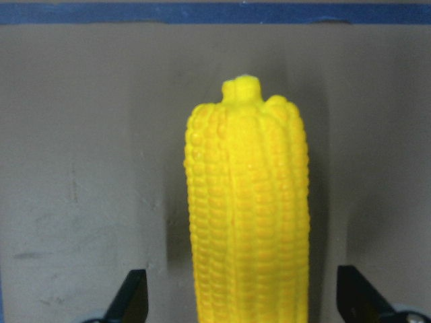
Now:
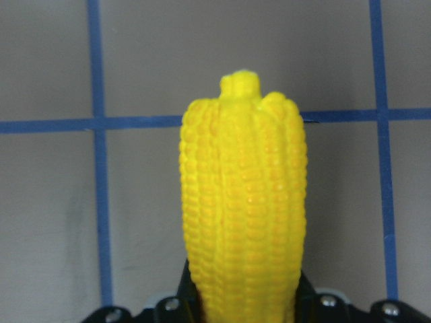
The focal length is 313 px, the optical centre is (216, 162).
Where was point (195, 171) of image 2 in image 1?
moved
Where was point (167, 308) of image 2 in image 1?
on the gripper
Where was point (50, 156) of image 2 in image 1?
out of view
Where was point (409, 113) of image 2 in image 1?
out of view
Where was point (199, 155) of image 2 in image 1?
moved
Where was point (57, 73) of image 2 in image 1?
out of view
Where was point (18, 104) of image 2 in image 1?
out of view
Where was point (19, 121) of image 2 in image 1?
out of view
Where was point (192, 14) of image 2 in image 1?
out of view
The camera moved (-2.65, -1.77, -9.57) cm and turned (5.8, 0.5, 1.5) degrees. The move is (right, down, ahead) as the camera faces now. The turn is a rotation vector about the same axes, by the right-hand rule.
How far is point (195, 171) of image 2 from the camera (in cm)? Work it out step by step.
Match in image 1: it moved, so can't triangulate
Depth ≈ 11.3 cm
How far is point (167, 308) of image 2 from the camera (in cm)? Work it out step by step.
Match in image 1: it moves with the camera, so can't triangulate
Depth ≈ 11.0 cm
